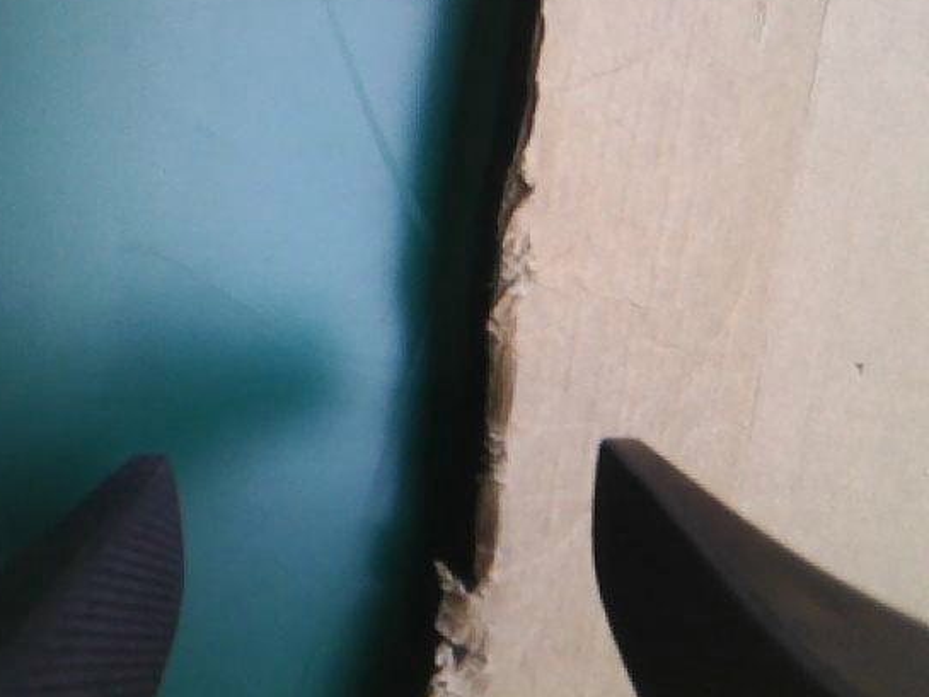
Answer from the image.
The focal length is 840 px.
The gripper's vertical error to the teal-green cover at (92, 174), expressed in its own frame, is 4.3 cm up.
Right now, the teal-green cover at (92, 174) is 6.6 cm from the gripper tips.
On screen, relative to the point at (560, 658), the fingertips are higher.
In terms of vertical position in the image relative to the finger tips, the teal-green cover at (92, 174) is further up.
